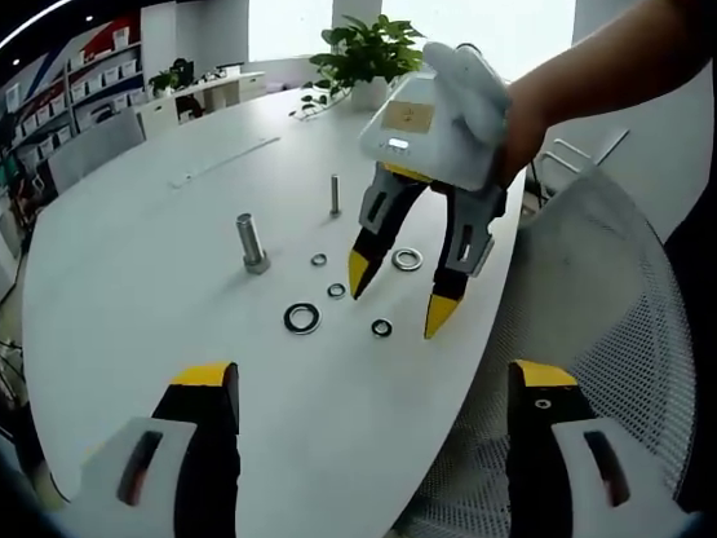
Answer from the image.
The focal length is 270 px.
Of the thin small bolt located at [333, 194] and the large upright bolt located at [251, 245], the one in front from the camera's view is the large upright bolt.
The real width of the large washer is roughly 4 cm.
